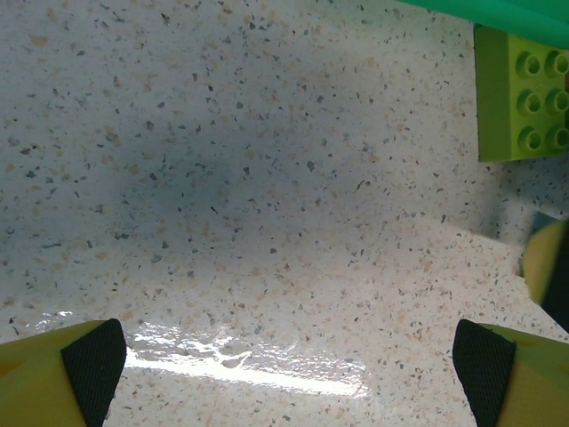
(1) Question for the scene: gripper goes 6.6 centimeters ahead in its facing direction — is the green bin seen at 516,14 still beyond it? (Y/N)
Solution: Y
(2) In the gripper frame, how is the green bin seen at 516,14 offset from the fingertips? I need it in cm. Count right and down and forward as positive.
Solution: (8.6, -8.1, 8.7)
